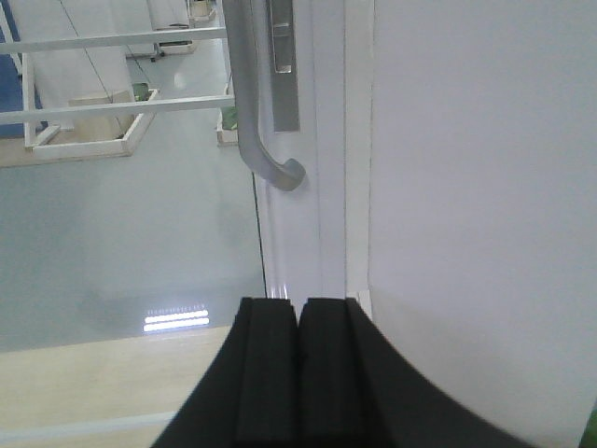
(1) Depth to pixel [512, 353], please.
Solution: Roughly 755 mm
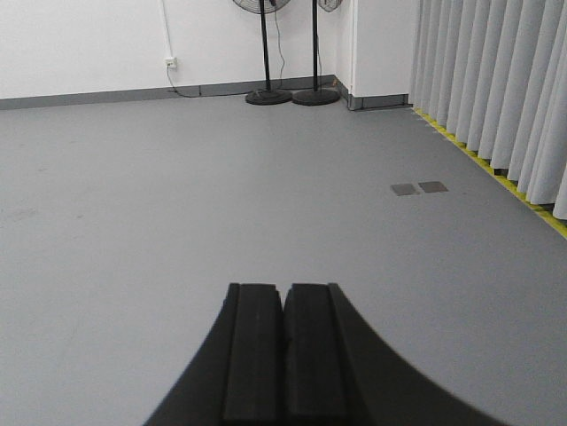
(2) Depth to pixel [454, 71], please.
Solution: Roughly 2547 mm
